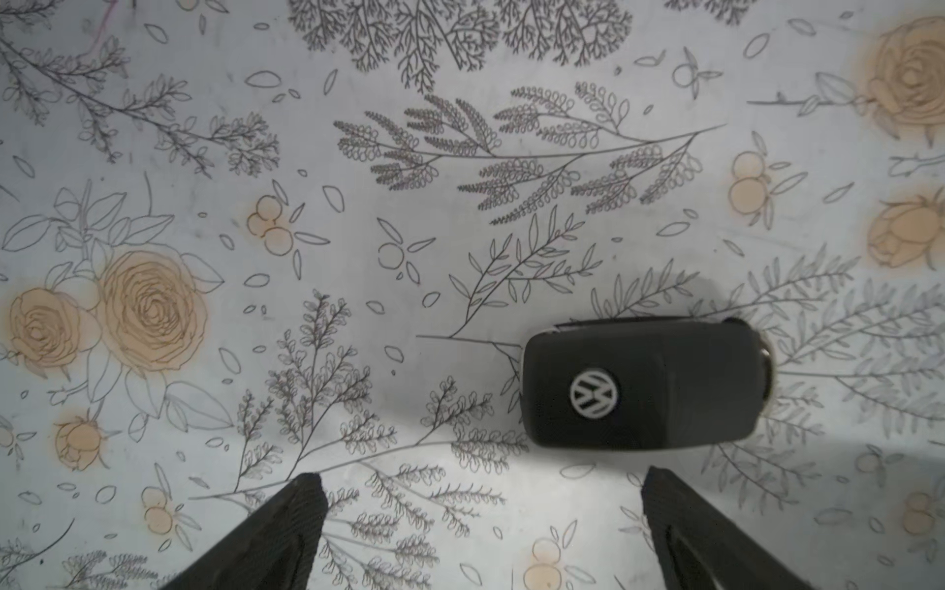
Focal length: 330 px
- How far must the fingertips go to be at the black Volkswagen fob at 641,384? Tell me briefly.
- It's 5.2 centimeters.
